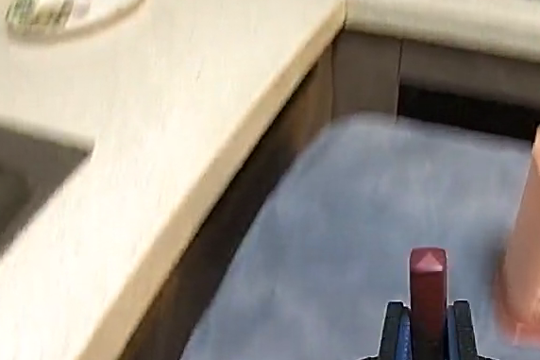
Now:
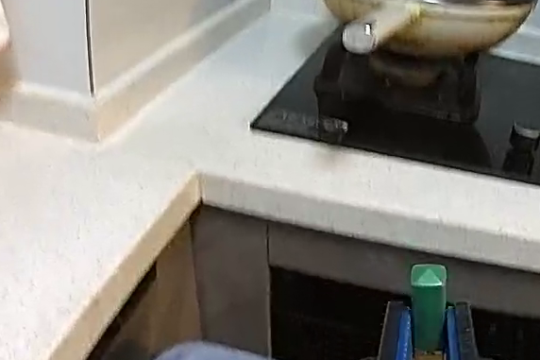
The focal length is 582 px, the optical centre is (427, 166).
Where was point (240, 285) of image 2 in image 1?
[371, 101]
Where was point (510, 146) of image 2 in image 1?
out of view
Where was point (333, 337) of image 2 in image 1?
hidden
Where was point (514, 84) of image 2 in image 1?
out of view
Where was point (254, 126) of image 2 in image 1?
out of view
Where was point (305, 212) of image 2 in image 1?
[435, 26]
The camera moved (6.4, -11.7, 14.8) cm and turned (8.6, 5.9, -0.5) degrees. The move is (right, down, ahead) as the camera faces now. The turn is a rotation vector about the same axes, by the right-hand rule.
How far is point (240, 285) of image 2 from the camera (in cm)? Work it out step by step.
Match in image 1: (371, 101)
Lens distortion: too large to triangulate
Depth by eye ≈ 69.5 cm
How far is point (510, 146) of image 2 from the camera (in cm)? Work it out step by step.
Match in image 1: out of view, so can't triangulate
Depth by eye ≈ 75.0 cm
